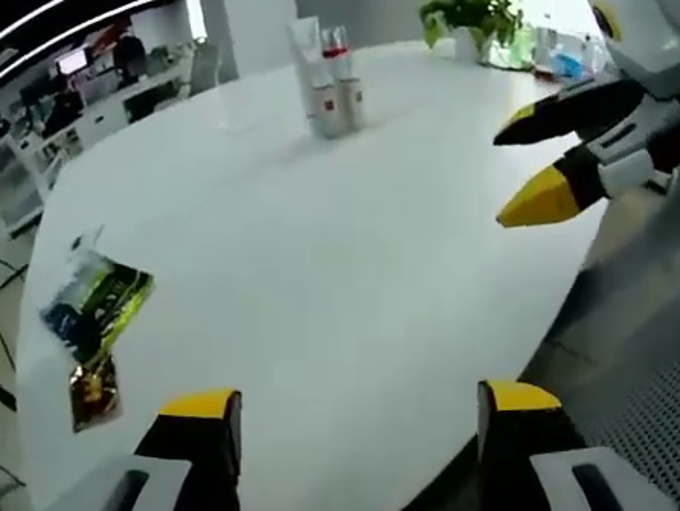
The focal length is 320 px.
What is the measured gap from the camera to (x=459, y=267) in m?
0.250

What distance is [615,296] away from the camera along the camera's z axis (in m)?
0.198

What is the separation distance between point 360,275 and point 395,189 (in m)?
0.129

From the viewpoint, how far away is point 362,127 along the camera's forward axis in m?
0.487

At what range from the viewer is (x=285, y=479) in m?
0.150

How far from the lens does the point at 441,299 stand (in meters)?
0.230

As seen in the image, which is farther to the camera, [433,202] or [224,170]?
[224,170]

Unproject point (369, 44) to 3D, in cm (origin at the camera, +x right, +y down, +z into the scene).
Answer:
(27.0, -211.2, 275.4)

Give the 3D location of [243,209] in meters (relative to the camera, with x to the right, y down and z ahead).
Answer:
(-0.109, -0.050, 0.351)

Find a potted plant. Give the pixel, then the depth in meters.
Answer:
(473, 12), 0.794 meters

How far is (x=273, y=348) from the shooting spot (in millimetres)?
218

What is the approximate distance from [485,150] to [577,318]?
28.2 centimetres

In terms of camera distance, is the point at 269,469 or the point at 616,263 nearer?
the point at 269,469

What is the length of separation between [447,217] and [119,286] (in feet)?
1.110

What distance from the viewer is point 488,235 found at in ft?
0.900

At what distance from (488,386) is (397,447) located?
0.091 m

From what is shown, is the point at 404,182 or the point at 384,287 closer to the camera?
the point at 384,287

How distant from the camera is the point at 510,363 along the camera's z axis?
7.21 inches
